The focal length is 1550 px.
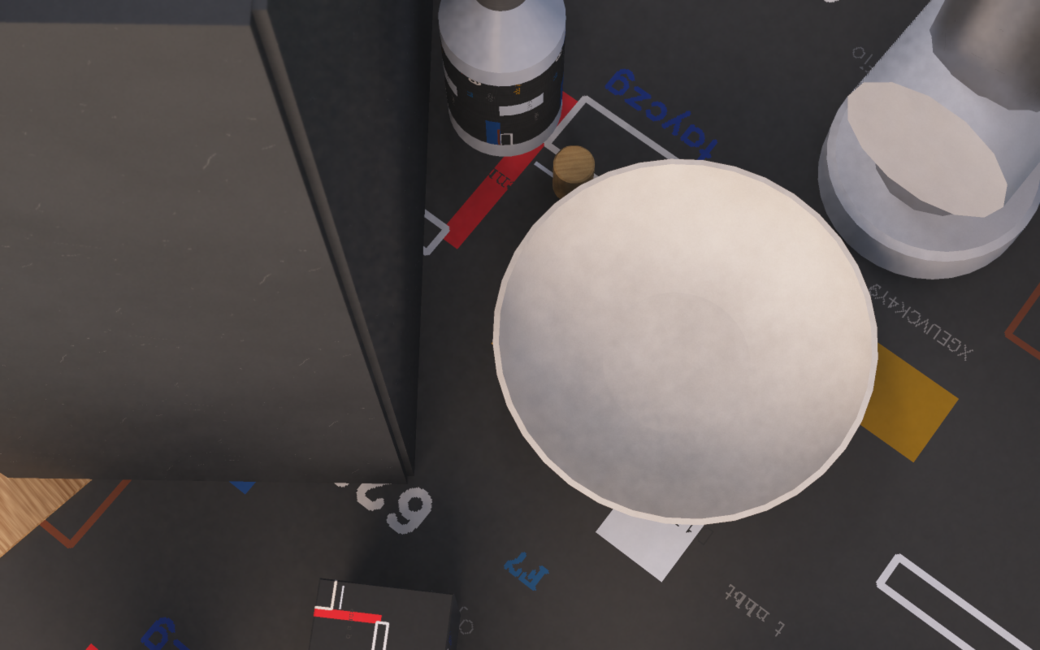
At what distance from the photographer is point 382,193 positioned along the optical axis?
2.040 ft

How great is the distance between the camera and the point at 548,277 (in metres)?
0.820

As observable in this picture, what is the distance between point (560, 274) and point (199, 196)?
39.4 centimetres

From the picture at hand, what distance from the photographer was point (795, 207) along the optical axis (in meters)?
0.806

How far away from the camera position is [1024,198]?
0.820m

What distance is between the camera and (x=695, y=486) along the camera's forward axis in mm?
792

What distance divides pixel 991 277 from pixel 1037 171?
6.2 cm

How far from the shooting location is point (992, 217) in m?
0.817

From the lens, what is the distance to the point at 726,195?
2.701ft

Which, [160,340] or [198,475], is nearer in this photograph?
[160,340]

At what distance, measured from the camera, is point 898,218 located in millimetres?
817

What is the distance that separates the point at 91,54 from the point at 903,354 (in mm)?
561

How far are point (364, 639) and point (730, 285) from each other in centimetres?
27.9

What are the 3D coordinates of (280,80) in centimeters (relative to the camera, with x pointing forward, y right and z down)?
(38.8, -6.0, -6.1)

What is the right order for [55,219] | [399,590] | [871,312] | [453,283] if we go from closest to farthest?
[55,219]
[399,590]
[871,312]
[453,283]

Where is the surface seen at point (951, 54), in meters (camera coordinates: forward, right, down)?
(0.691, 0.192, -0.121)

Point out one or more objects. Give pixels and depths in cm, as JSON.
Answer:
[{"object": "bowl", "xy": [685, 341], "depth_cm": 82.9}]

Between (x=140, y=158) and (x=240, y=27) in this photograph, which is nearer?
(x=240, y=27)
